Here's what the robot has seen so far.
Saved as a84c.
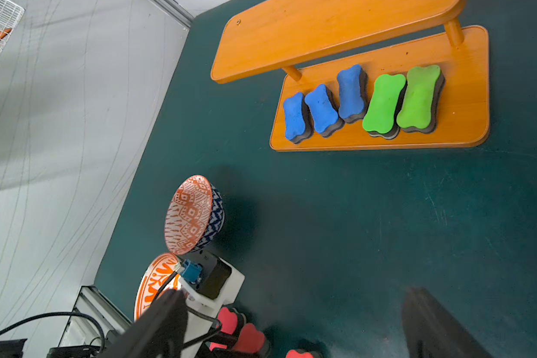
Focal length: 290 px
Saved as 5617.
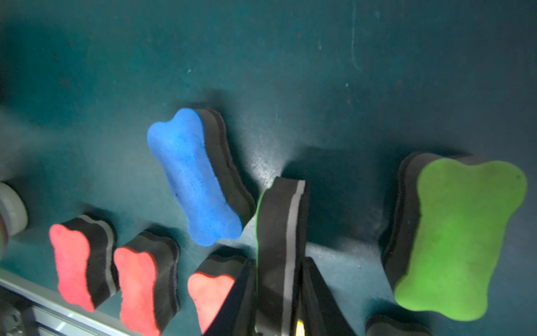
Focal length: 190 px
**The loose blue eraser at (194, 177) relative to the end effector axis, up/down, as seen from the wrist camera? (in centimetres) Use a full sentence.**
Looking through the wrist camera, the vertical separation between the gripper's forward line and the loose blue eraser at (194, 177) is 3.5 cm up.

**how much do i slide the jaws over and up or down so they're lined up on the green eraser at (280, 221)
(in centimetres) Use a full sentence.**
In the wrist camera view, aligning the jaws with the green eraser at (280, 221) takes a move of 0.1 cm left and 3.0 cm up.

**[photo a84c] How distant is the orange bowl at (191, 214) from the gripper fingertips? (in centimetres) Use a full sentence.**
The gap between the jaw tips and the orange bowl at (191, 214) is about 41.1 cm.

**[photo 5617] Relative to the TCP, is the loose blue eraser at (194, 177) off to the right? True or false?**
False.

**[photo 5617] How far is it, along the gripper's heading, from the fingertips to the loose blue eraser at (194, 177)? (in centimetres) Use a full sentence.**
The approach-axis offset between the TCP and the loose blue eraser at (194, 177) is 2.8 cm.

